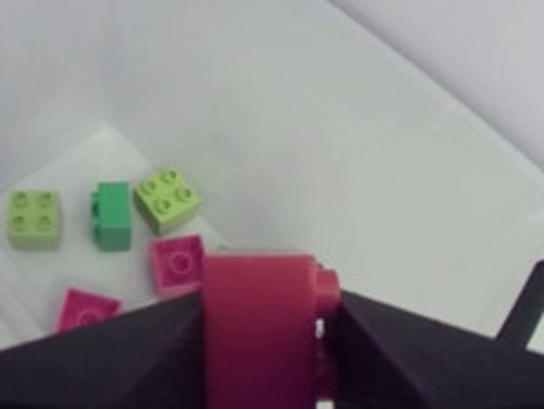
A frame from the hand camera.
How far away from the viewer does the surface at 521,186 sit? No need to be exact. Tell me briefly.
Around 8 inches.

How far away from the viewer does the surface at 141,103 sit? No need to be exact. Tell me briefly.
Around 13 inches.

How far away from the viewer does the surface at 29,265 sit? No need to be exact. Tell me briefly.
Around 12 inches.

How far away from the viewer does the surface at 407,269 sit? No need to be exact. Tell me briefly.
Around 11 inches.

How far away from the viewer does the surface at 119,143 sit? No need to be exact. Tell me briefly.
Around 15 inches.

